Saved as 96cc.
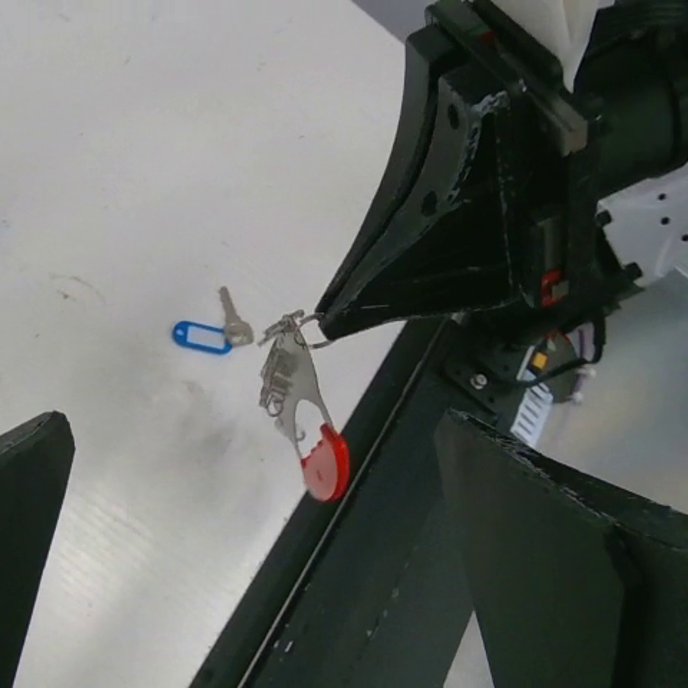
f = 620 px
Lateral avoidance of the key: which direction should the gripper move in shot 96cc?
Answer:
Right.
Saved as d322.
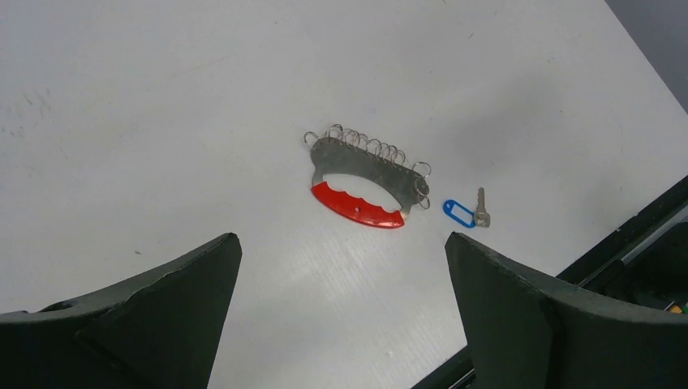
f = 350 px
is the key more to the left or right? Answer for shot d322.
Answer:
Right.
